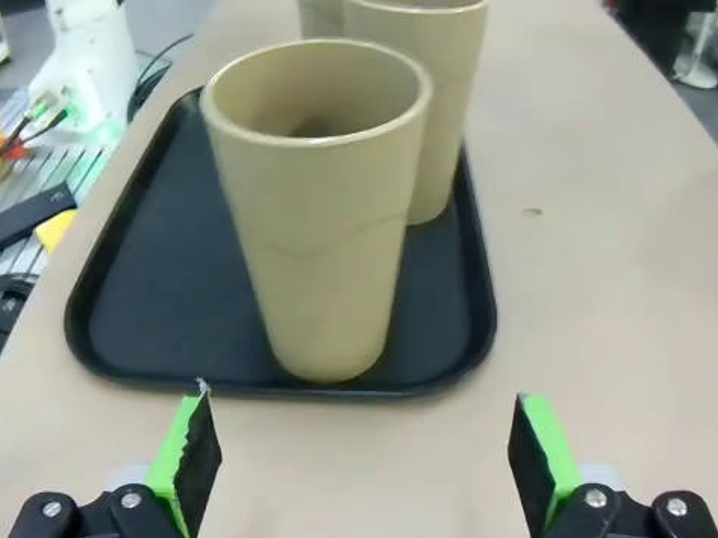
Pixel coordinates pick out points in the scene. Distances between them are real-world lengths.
| pixel (59, 447) to pixel (259, 367) dist | 4.9 inches |
| pixel (329, 225) vs pixel (714, 461) closest | pixel (329, 225) |
| distance from camera to pixel (544, 334) | 12.5 inches |
| more distant of pixel (2, 65) / pixel (259, 367) | pixel (2, 65) |
